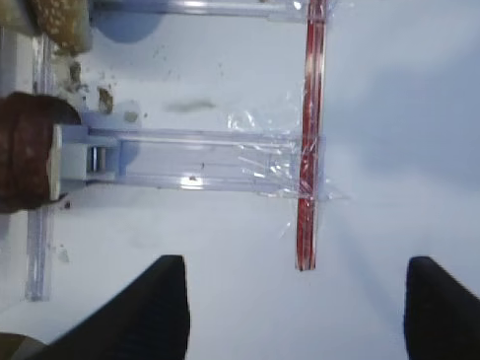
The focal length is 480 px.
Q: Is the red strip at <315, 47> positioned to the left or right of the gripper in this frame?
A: Right
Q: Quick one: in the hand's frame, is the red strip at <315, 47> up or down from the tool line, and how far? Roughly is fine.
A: Up by 3 centimeters
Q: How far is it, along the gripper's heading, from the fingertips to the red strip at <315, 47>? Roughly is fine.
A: 20 centimeters
